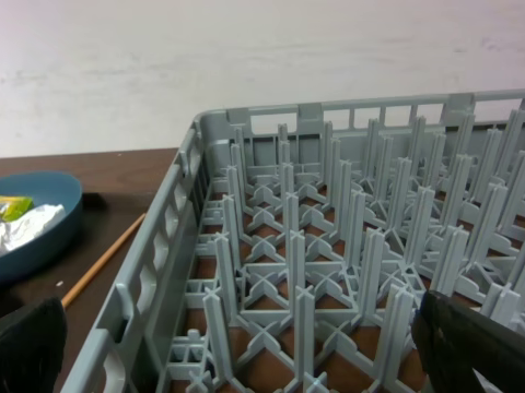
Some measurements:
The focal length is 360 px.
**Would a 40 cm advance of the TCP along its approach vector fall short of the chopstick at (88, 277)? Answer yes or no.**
No.

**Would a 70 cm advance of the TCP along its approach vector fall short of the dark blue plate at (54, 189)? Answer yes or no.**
No.

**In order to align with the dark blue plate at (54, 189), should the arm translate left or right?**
Left.

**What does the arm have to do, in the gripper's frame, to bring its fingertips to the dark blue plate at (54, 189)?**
Left by 23.8 cm / down by 11.5 cm / forward by 35.1 cm.

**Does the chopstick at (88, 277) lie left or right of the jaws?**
Left.

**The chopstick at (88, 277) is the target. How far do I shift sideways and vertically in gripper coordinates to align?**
Left by 14.6 cm / down by 15.0 cm.

